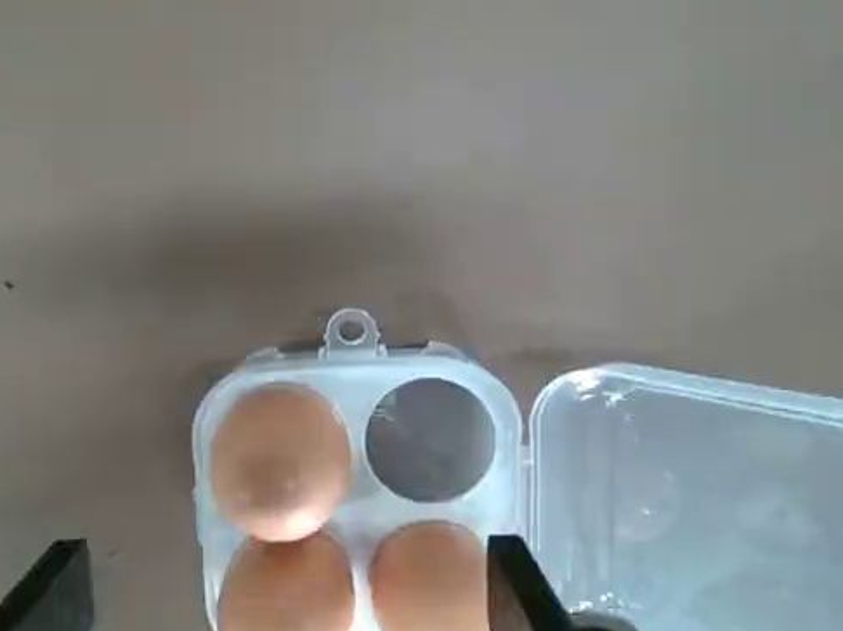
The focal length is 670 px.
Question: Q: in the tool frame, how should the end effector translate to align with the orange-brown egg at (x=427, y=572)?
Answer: Right 3.7 cm, then down 3.0 cm

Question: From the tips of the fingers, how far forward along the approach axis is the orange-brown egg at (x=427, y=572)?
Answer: 4.1 cm

